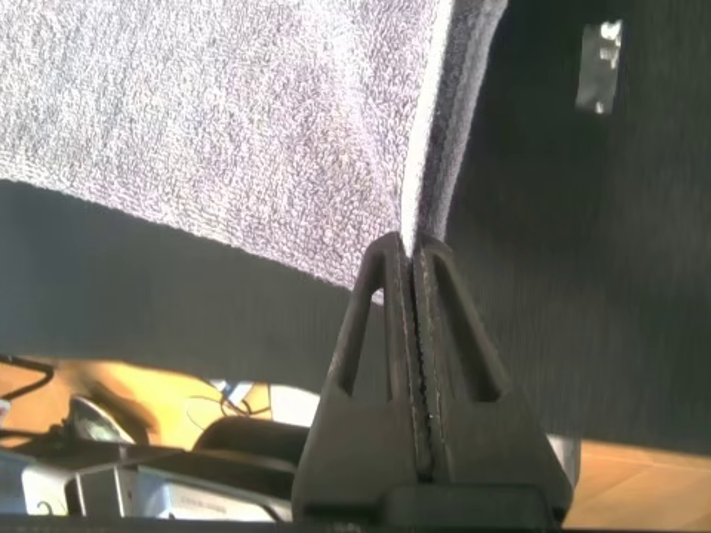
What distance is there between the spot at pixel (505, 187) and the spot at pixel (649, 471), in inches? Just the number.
43.9

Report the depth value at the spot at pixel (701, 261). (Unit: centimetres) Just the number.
19.2

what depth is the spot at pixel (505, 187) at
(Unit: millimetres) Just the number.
212

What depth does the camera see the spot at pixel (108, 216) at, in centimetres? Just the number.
30.7

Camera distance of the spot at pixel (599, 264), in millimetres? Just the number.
207

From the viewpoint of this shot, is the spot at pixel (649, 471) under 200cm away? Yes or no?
Yes.

